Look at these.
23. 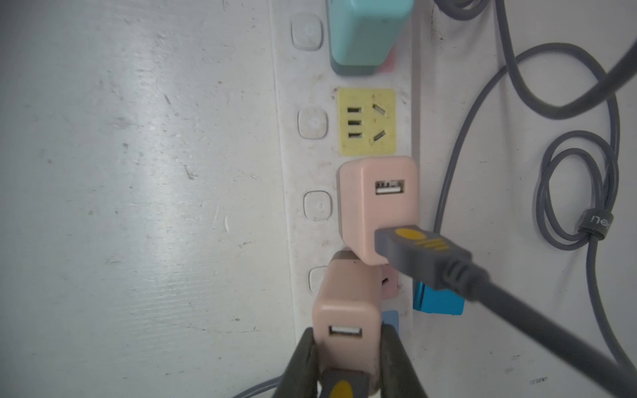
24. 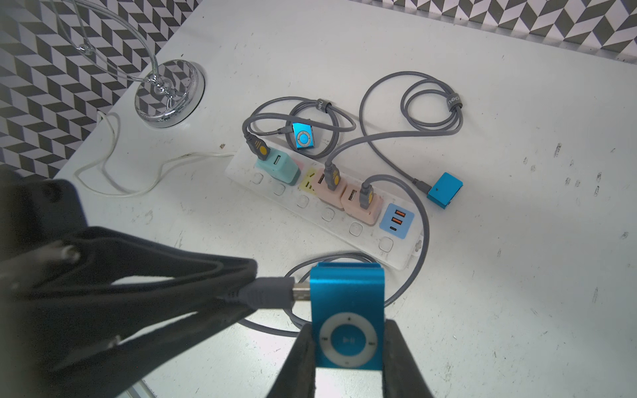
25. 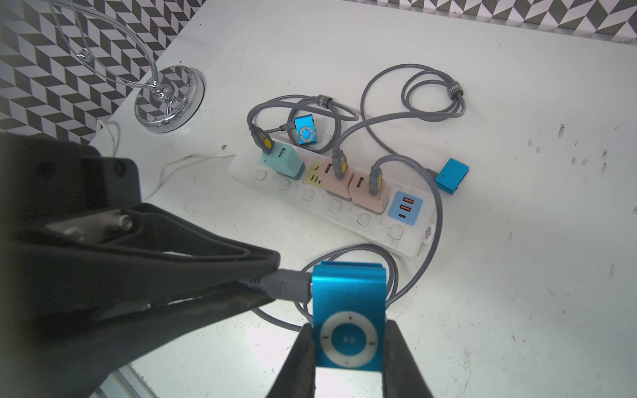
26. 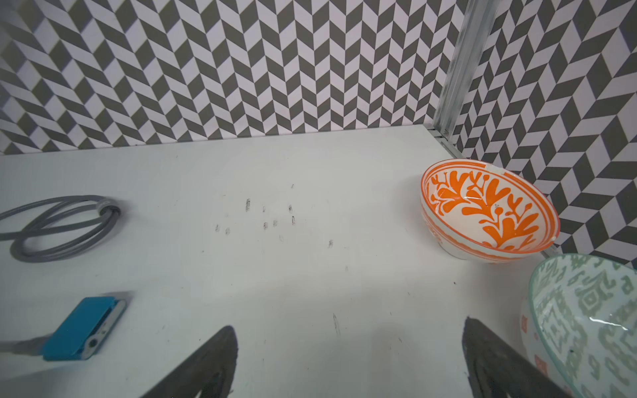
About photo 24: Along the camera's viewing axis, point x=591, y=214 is 0.28 m out.
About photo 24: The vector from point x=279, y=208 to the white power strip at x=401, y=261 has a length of 0.19 m.
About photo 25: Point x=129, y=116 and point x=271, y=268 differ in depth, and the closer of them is point x=271, y=268.
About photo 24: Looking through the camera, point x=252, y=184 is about 0.34 m away.
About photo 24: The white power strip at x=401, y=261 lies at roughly 0.28 m from the camera.
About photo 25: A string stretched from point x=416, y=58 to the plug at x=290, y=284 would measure 0.45 m.
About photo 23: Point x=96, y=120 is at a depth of 0.13 m.
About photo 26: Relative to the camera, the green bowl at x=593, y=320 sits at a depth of 0.17 m.
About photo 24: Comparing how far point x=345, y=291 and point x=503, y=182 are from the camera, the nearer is point x=345, y=291.
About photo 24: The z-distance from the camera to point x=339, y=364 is 0.09 m.
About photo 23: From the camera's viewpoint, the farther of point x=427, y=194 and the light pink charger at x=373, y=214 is point x=427, y=194.
